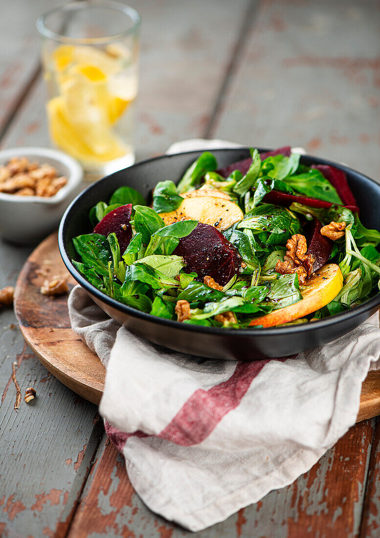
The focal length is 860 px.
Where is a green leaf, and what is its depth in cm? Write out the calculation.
Pixel: (325, 213)
Endpoints: (289, 208), (353, 218)
Apparent size = sqrt((353 - 289)^2 + (218 - 208)^2) = 65 px
Physical size ≈ 4.5 cm
Distance from the camera = focal length * physical size / apparent size = 860 * 4.5 / 65 = 59.5 cm
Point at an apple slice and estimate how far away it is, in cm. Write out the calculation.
Pixel: (309, 299)
Endpoints: (250, 325), (341, 273)
Apparent size = sqrt((341 - 250)^2 + (325 - 273)^2) = 105 px
Physical size ≈ 6.5 cm
Distance from the camera = focal length * physical size / apparent size = 860 * 6.5 / 105 = 53.2 cm
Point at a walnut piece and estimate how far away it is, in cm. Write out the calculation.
Pixel: (296, 259)
Endpoints: (296, 233), (300, 283)
Apparent size = sqrt((300 - 296)^2 + (283 - 233)^2) = 50 px
Physical size ≈ 3.3 cm
Distance from the camera = focal length * physical size / apparent size = 860 * 3.3 / 50 = 56.8 cm
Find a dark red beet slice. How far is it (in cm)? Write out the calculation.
Pixel: (249, 162)
Endpoints: (218, 173), (290, 148)
Apparent size = sqrt((290 - 218)^2 + (173 - 148)^2) = 76 px
Physical size ≈ 5.8 cm
Distance from the camera = focal length * physical size / apparent size = 860 * 5.8 / 76 = 65.6 cm
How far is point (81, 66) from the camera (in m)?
0.79
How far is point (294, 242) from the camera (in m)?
0.57
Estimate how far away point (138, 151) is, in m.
0.87
